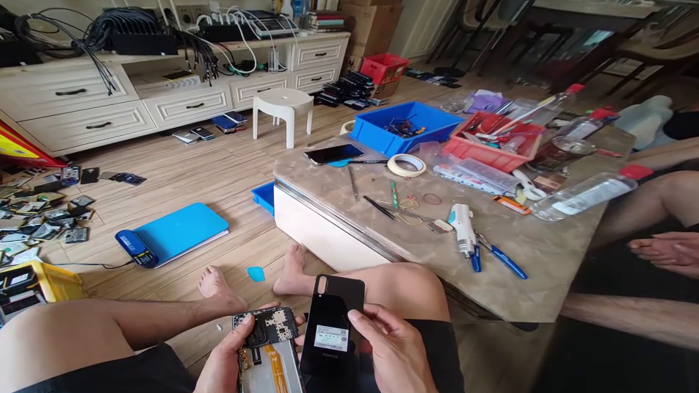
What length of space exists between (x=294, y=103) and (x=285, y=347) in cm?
134.2

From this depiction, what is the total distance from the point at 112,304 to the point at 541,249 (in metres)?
0.85

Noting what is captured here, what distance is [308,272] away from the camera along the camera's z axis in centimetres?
76.0

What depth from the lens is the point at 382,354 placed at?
0.25 m

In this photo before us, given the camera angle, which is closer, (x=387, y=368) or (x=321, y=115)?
(x=387, y=368)

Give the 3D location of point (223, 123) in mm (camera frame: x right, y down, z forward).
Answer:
(-781, -606, 1346)

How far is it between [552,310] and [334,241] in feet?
1.40

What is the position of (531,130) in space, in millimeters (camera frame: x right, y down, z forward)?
(515, -249, 882)

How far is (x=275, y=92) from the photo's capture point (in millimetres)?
1243

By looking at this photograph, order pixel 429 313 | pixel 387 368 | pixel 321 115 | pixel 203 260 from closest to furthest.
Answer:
pixel 387 368 < pixel 429 313 < pixel 203 260 < pixel 321 115

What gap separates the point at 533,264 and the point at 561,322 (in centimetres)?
78.9

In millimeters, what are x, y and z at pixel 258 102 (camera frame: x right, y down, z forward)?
(-476, -643, 1184)

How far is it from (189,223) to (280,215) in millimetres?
411

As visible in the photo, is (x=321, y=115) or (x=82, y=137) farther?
(x=321, y=115)

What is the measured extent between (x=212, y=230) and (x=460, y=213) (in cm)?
80.8

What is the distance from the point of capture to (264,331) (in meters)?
0.27

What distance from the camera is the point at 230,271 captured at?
0.70 meters

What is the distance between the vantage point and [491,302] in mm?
449

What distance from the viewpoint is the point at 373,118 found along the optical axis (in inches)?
32.01

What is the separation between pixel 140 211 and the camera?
31.43 inches

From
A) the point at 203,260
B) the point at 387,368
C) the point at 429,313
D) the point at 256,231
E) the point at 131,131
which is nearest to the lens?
the point at 387,368

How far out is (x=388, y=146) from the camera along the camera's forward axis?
0.73 meters

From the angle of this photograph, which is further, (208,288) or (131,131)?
(131,131)
